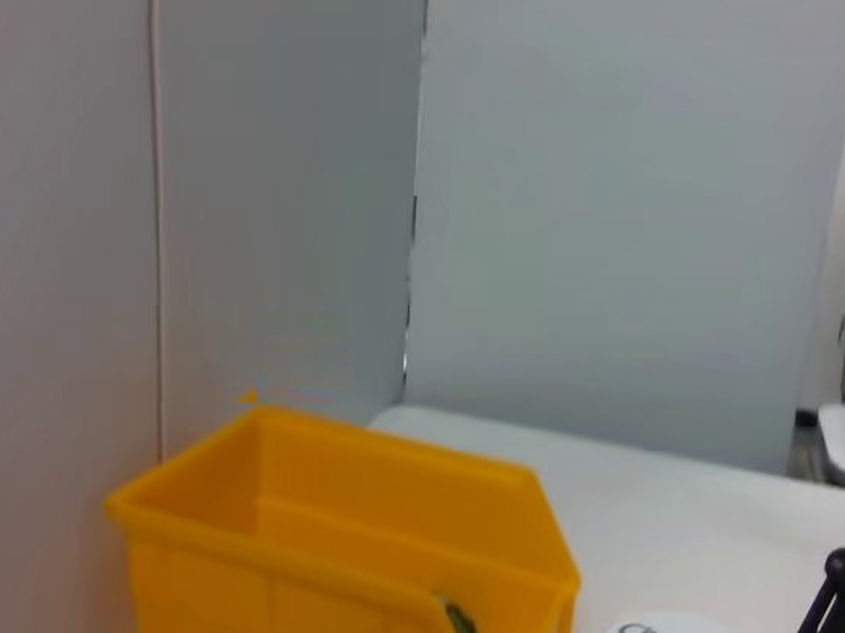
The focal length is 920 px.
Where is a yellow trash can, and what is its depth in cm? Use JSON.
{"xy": [301, 530], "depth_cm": 58.0}
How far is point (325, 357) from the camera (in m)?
0.75
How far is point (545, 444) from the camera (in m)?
0.84
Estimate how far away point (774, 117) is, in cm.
84.9
